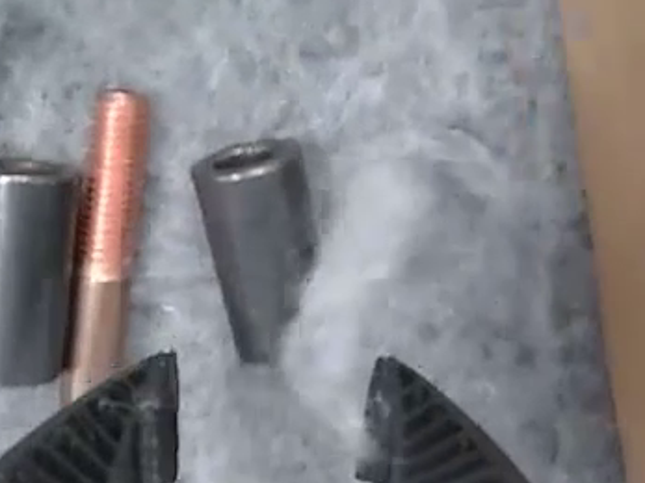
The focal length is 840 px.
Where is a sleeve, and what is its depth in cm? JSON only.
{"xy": [257, 246], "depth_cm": 14.3}
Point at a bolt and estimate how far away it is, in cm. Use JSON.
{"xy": [105, 220], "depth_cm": 14.3}
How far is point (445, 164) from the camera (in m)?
0.151
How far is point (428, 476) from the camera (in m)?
0.102
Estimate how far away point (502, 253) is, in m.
0.156
